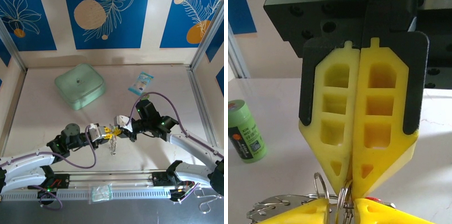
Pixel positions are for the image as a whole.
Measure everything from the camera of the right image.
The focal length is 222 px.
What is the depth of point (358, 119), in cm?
8.8
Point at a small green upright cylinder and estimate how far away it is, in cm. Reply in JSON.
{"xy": [241, 130], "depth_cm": 36.2}
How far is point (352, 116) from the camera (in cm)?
8.9
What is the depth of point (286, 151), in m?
0.415
